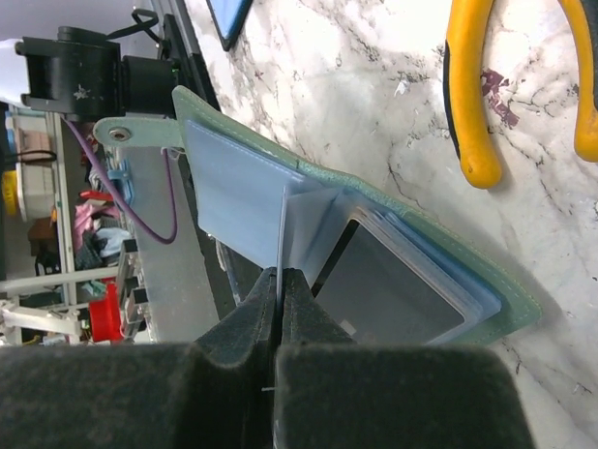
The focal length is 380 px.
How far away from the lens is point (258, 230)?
0.597 ft

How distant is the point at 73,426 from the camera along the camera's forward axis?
0.030 m

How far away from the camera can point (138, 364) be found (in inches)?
1.30

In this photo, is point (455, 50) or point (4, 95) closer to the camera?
point (455, 50)

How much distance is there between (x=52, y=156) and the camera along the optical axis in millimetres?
2143

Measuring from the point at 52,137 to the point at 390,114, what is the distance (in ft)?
8.433

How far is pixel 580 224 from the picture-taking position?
12.4 centimetres

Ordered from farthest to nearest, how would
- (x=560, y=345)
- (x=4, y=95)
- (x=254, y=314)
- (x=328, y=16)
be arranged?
1. (x=4, y=95)
2. (x=328, y=16)
3. (x=560, y=345)
4. (x=254, y=314)

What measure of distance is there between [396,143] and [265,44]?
0.516ft

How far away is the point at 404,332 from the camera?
158 mm

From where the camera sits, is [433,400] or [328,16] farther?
[328,16]

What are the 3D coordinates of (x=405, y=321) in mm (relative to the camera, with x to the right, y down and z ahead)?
(44, 40, 154)

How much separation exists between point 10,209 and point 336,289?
248.9 cm

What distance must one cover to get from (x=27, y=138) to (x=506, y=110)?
8.488 feet

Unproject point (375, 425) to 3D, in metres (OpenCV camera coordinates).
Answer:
(0.006, 0.016, 0.029)

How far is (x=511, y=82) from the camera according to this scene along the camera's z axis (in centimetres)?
13.8

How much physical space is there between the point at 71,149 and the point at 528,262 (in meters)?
2.719

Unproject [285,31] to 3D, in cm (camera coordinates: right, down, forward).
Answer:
(-0.9, -13.4, 26.3)

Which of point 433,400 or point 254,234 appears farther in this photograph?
point 254,234

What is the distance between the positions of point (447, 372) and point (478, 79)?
142mm

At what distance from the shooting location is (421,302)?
144 mm

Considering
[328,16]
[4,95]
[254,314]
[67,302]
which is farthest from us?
[67,302]

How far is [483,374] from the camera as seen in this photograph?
0.032m
